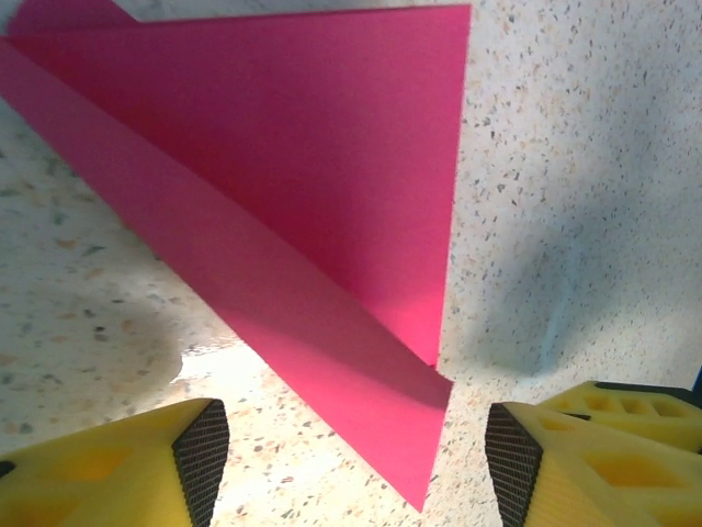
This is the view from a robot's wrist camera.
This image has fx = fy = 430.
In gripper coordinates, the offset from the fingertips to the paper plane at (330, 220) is 1 cm left, 3 cm up and 4 cm forward.
